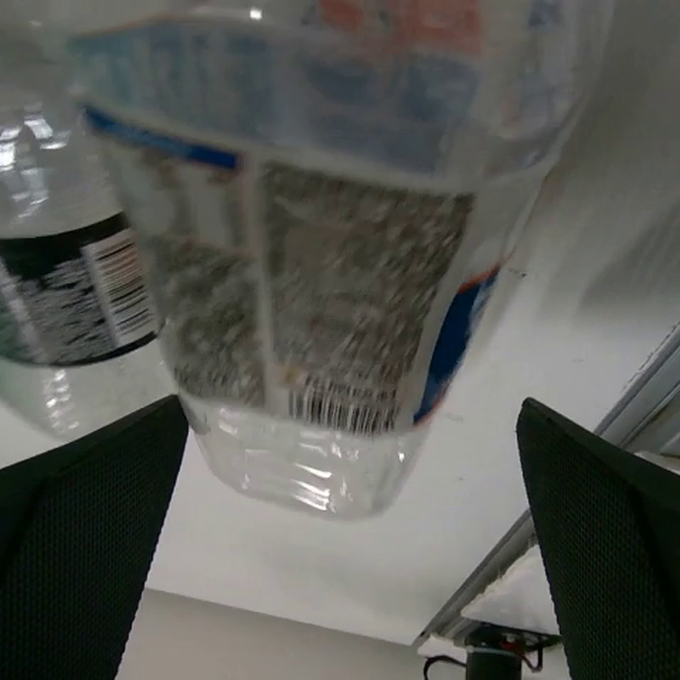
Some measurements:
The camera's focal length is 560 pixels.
How far do I shift left or right to line up with the dark label near <37, 271>?
Left: 5.6 centimetres.
How far is it from the fingertips to the labelled bottle near <335, 213>?
8.5 centimetres.
i need the depth for the dark label near <37, 271>
10.2 centimetres.
